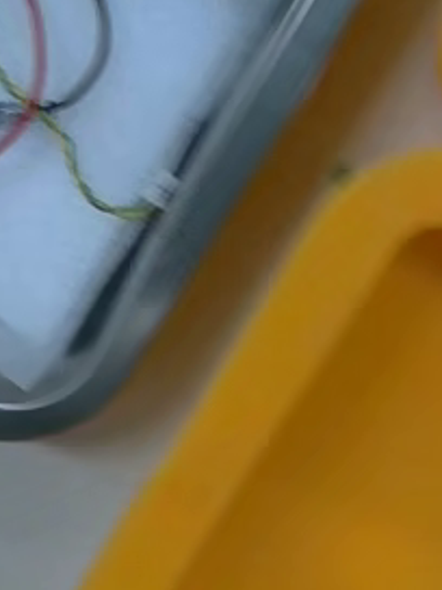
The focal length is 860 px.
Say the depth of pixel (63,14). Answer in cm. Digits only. 21.5
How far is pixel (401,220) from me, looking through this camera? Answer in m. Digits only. 0.158
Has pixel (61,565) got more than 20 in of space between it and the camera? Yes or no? No.
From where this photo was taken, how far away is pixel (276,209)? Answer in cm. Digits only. 22.6
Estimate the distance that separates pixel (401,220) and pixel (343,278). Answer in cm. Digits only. 1.5
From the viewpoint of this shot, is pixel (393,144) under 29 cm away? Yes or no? Yes.
